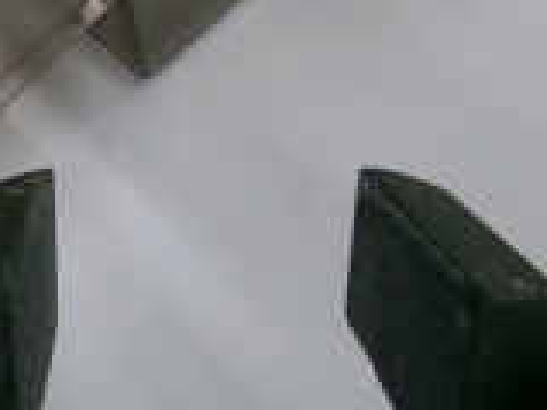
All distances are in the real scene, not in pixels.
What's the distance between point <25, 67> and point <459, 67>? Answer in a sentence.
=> In the real scene, point <25, 67> and point <459, 67> are separated by 11.6 cm, point to point.
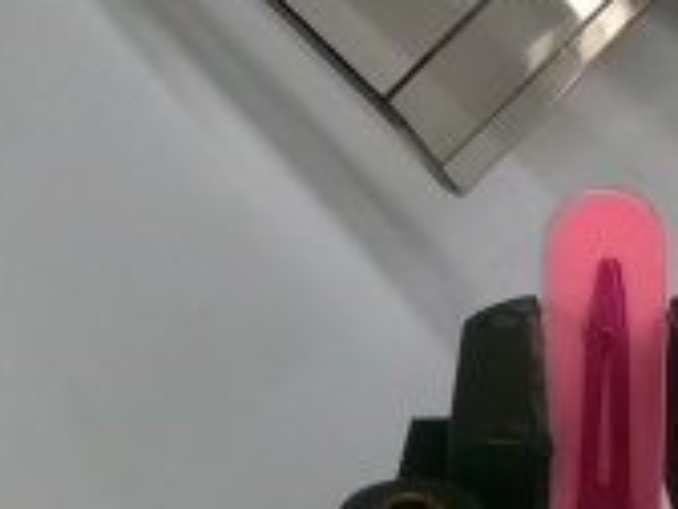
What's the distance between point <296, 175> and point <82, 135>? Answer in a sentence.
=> In the real scene, point <296, 175> and point <82, 135> are separated by 5.7 cm, point to point.
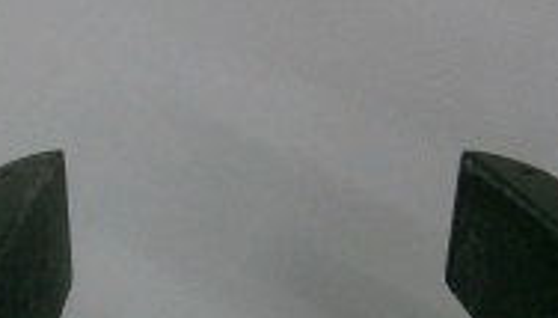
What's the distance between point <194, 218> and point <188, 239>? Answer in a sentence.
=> In the real scene, point <194, 218> and point <188, 239> are separated by 0.5 cm, point to point.
